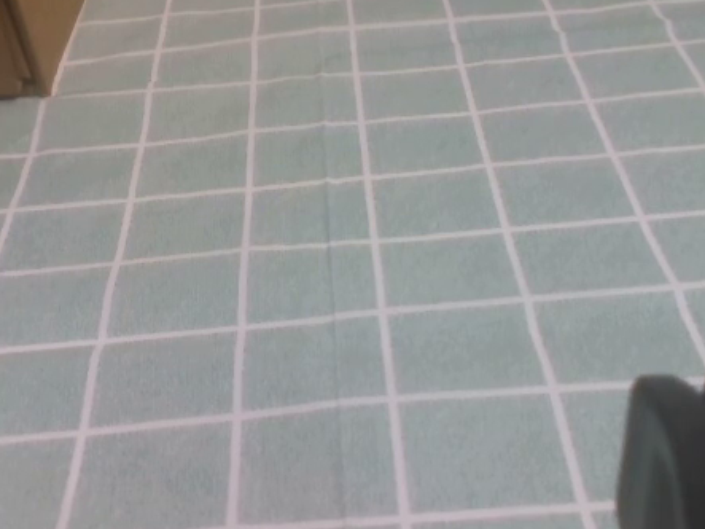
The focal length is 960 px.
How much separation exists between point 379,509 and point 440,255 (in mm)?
107

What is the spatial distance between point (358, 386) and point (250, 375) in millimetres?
35

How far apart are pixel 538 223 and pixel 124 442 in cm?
16.4

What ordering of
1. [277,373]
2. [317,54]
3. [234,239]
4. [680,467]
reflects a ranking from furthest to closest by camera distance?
[317,54] > [234,239] > [277,373] > [680,467]

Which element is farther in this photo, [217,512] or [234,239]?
[234,239]

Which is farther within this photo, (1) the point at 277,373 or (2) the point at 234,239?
(2) the point at 234,239

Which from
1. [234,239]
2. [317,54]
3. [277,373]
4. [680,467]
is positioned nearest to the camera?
[680,467]

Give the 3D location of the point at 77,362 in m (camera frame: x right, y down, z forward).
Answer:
(-0.090, 0.032, 0.313)

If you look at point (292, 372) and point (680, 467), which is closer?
point (680, 467)

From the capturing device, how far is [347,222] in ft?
1.178

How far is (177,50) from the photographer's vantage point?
47.0 centimetres

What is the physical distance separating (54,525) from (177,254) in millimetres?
116

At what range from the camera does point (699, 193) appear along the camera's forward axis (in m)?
0.356

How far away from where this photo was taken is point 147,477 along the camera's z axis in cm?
27.6

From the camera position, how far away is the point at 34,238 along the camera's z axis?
0.365 metres

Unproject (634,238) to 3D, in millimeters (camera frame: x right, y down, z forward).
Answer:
(98, -9, 340)

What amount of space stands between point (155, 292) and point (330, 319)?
6.5 cm

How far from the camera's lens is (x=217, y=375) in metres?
0.304

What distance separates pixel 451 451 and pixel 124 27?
31.3 centimetres

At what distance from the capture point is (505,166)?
0.378 m

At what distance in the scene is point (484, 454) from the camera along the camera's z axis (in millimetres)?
274

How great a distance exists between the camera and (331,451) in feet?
0.914

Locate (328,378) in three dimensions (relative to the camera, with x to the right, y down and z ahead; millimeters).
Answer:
(-7, 36, 300)
